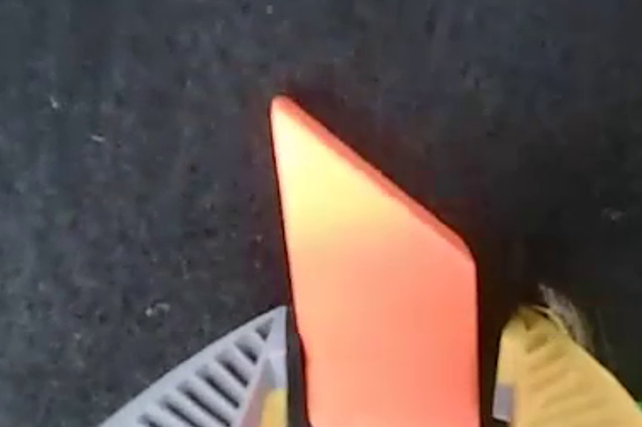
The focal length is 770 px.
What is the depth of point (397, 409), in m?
0.113
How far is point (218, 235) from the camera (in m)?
0.108
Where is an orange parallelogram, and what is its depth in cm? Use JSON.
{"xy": [382, 276], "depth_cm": 10.6}
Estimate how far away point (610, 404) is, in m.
0.100
